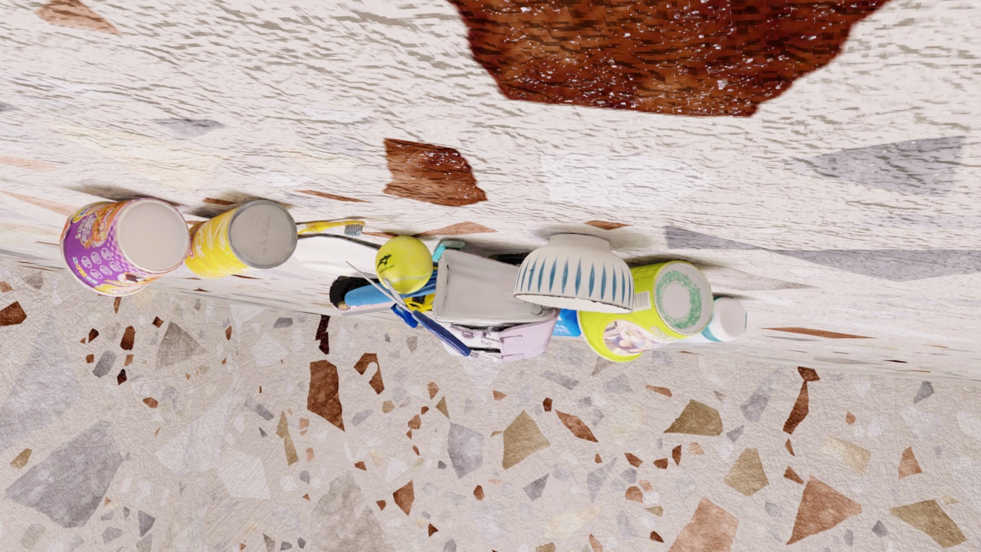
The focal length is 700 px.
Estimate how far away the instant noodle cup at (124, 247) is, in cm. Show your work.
Opposite edges: (60, 247), (189, 247)
True size across the line of sight ≈ 14.2 cm
Size in the image = 189 - 60 = 129 px
Depth = focal length * true size / size in the image = 700 * 14.2 / 129 = 77.1 cm
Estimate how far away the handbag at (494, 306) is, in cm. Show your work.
Opposite edges: (435, 293), (554, 326)
True size across the line of sight ≈ 15.0 cm
Size in the image = sqrt((554 - 435)^2 + (326 - 293)^2) = 123 px
Depth = focal length * true size / size in the image = 700 * 15.0 / 123 = 85.4 cm
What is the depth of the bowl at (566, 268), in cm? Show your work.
Opposite edges: (517, 272), (634, 285)
True size across the line of sight ≈ 11.4 cm
Size in the image = sqrt((634 - 517)^2 + (285 - 272)^2) = 118 px
Depth = focal length * true size / size in the image = 700 * 11.4 / 118 = 67.6 cm
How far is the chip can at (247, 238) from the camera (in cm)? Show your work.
Opposite edges: (185, 259), (297, 239)
True size across the line of sight ≈ 12.5 cm
Size in the image = sqrt((297 - 185)^2 + (259 - 239)^2) = 114 px
Depth = focal length * true size / size in the image = 700 * 12.5 / 114 = 76.8 cm
